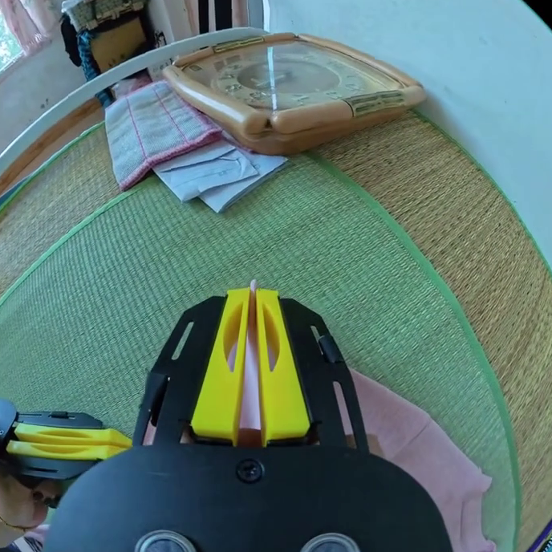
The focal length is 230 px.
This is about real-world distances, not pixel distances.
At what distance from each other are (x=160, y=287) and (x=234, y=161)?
0.661 ft

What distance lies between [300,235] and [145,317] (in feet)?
0.66

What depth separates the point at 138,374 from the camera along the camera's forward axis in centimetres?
20.2

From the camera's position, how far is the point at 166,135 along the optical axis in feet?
1.04

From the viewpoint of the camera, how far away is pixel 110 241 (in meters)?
0.26

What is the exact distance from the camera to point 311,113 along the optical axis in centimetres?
24.9

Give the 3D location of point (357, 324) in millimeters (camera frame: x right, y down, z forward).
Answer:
(85, 48, 222)

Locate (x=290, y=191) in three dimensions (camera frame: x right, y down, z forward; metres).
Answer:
(0.019, -0.109, 0.283)

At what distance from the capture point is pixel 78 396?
18.4cm

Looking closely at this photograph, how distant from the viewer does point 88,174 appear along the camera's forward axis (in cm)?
31.7

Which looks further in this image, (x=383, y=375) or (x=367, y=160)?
(x=367, y=160)

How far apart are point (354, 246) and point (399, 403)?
174 mm

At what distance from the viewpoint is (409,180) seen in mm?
295

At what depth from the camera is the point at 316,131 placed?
27.8 centimetres

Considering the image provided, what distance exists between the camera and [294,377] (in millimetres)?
72

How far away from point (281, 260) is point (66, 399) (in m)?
0.33

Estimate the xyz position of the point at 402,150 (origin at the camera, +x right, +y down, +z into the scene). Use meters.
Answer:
(0.215, -0.212, 0.319)

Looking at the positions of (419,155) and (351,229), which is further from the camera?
(419,155)

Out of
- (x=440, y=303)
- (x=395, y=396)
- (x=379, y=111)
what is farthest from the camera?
(x=379, y=111)

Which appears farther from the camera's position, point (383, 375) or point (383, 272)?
point (383, 272)

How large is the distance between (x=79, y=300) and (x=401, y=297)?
40.4cm

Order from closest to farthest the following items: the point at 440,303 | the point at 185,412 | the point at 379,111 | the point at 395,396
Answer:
the point at 185,412, the point at 395,396, the point at 440,303, the point at 379,111

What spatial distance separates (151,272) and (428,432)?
1.196ft
